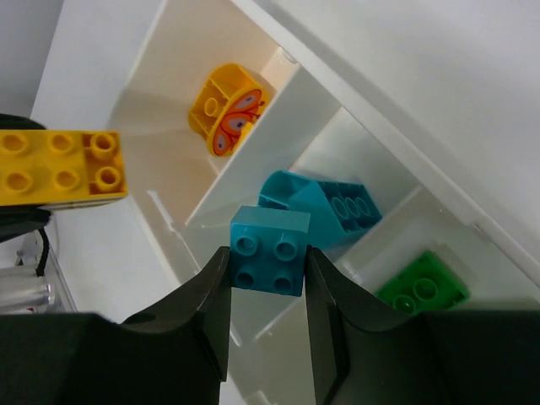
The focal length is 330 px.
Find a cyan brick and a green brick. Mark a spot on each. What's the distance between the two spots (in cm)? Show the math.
Cyan brick: pixel (268, 246), depth ≈ 13.1 cm
Green brick: pixel (422, 291), depth ≈ 18.8 cm
Difference across the image ≈ 9.2 cm
Depth difference = 18.8 - 13.1 = 5.7 cm
Distance = sqrt(difference across the image^2 + depth difference^2) = sqrt(9.2^2 + 5.7^2) = 10.8 cm
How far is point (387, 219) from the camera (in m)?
0.206
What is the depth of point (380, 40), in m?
0.211
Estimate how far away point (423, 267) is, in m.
0.188
